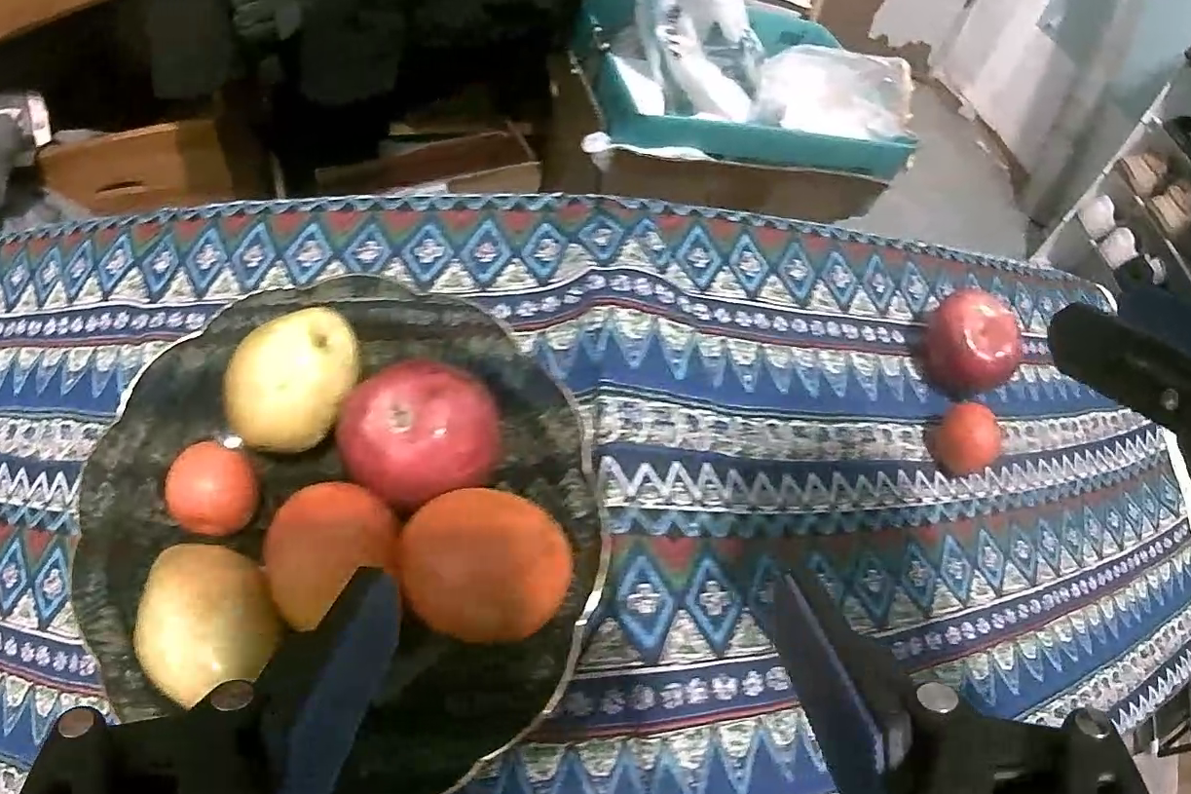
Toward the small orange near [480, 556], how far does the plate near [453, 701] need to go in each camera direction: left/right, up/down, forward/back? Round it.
Right by 0.02 metres, up by 0.07 metres, back by 0.02 metres.
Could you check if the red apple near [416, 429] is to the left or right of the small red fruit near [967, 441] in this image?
Left.
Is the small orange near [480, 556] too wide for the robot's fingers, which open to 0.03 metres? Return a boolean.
True
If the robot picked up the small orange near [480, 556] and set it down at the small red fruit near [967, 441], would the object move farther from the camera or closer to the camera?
Farther.
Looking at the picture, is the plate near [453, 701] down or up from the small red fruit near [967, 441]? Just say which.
Down.
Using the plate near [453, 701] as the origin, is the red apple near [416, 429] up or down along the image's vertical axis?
Up.
